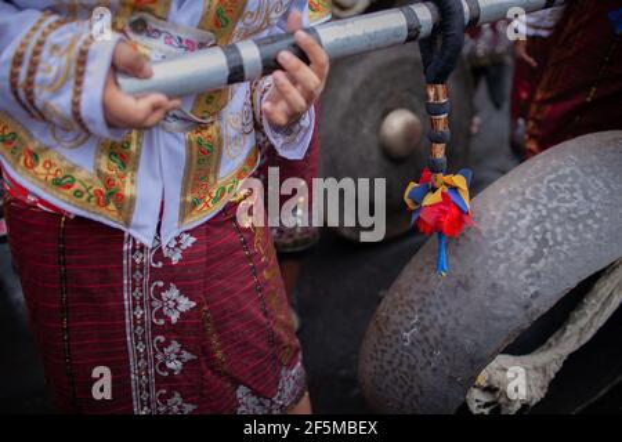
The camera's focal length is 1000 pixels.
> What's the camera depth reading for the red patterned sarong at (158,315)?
4.3 ft
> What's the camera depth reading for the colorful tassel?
4.2 ft
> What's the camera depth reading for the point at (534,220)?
4.3 ft
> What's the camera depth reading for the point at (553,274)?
4.3 ft
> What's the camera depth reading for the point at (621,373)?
5.4 ft
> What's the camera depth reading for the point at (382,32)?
3.8 ft
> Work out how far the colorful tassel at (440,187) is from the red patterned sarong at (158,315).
1.3 ft
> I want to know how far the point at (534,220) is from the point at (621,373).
1.6 ft
